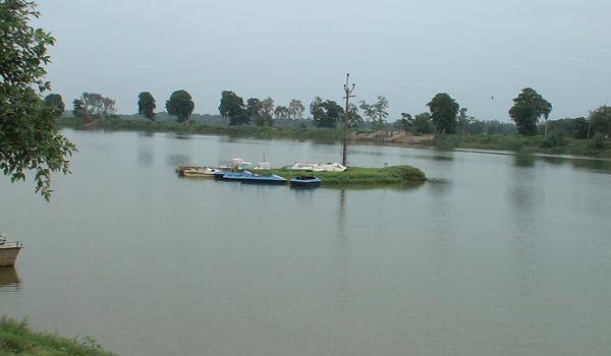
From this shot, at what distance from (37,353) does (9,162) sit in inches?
85.8

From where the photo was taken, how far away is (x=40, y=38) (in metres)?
6.68

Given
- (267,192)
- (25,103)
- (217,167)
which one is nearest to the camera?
(25,103)

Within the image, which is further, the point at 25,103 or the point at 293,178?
the point at 293,178

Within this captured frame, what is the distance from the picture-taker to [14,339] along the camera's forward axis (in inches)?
275

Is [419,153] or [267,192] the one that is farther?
[419,153]

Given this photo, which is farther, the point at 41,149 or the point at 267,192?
the point at 267,192

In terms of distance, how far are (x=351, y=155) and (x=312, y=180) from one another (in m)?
29.0

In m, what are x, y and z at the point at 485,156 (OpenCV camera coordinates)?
(20.55, -2.50, 69.00)

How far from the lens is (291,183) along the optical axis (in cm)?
3091

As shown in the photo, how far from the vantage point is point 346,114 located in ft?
137

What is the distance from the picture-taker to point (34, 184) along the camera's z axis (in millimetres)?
26328

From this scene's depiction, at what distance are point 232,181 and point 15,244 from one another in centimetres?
1919

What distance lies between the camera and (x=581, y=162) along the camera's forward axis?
61000 mm

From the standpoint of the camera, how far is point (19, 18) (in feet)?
21.8

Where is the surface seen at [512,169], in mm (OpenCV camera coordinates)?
(17049, -712, 49656)

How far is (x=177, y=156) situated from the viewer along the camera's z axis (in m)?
49.7

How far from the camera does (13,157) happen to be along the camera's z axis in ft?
22.2

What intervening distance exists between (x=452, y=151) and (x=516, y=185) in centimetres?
4282

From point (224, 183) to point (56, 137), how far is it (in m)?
24.7

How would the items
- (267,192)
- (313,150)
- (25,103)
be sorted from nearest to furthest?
(25,103)
(267,192)
(313,150)

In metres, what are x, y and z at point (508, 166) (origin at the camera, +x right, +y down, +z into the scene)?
(17.87, -1.03, 53.09)

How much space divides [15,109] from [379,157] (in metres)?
53.4
